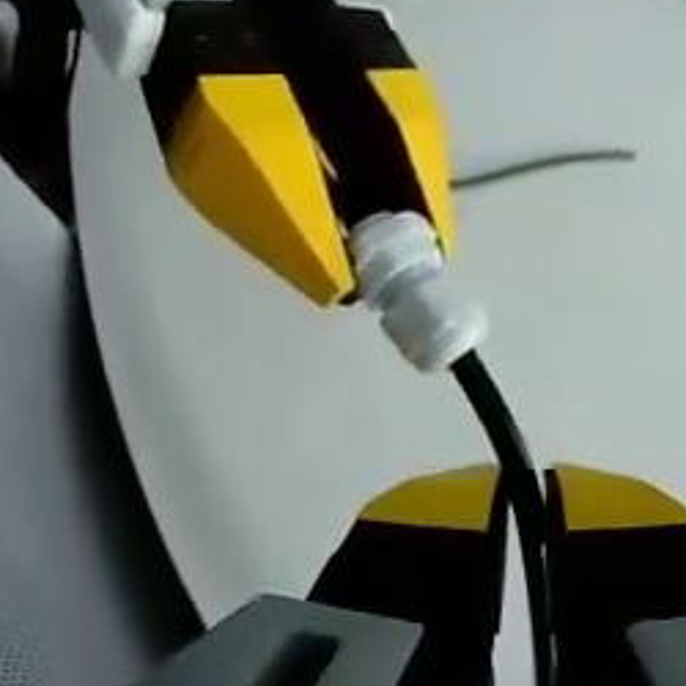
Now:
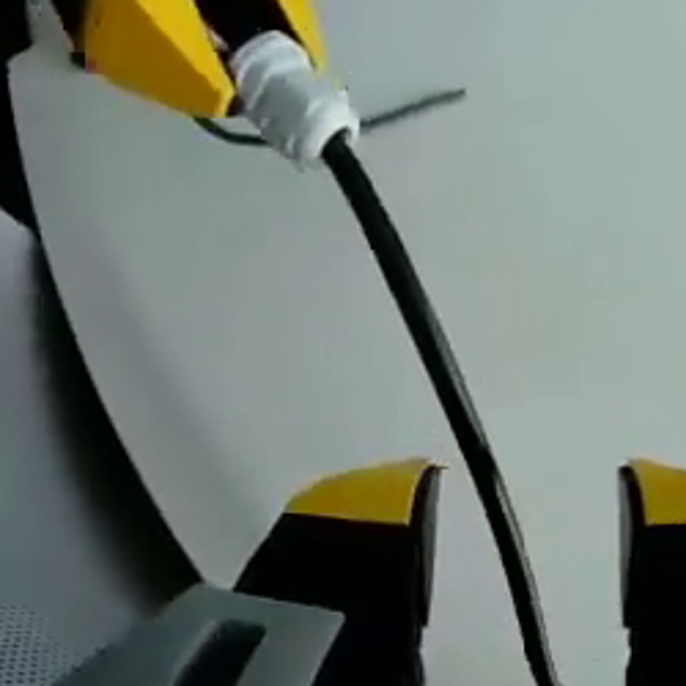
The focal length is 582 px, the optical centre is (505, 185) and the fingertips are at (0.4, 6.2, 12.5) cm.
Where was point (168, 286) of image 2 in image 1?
[209, 328]
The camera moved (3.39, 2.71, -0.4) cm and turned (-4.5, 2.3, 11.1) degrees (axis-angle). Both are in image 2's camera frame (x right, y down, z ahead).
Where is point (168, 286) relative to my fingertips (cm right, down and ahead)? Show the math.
Match in image 1: (209, 328)
Lens distortion: too large to triangulate
Depth by eye ~ 28.6 cm
Right of the camera ~ -19.1 cm
Down from the camera ~ 5.7 cm
Offset = (right, down, depth) - fingertips = (-19.1, 5.7, 28.6) - (0.4, 6.2, 12.5) = (-19.5, -0.5, 16.1) cm
Between the fingers? no
